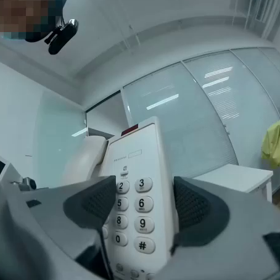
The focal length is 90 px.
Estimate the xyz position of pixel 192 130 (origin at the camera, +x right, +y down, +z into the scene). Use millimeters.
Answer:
(590, -103, 958)

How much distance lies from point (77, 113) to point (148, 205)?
192.9cm

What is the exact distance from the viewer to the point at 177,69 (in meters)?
1.09

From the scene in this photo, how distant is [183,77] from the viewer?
1051 mm

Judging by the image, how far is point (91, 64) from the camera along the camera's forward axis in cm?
165.9

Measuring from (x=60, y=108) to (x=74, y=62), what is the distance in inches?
48.11

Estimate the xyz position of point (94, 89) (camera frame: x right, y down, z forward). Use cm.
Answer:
(-98.1, -105.1, 169.0)

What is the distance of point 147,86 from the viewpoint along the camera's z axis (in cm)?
124.9

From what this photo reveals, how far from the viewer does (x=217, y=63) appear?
0.86 m

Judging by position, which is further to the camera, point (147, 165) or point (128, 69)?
point (128, 69)

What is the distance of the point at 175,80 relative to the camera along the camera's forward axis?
3.583ft

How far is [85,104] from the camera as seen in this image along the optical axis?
5.593 feet

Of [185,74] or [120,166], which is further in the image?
[185,74]

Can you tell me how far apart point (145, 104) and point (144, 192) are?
1.26 meters

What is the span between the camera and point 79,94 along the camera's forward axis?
1.89 meters

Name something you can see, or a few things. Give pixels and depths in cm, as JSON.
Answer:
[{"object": "telephone", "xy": [135, 180], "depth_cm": 9.9}]

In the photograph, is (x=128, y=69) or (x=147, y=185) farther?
(x=128, y=69)

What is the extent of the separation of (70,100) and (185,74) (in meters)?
1.99
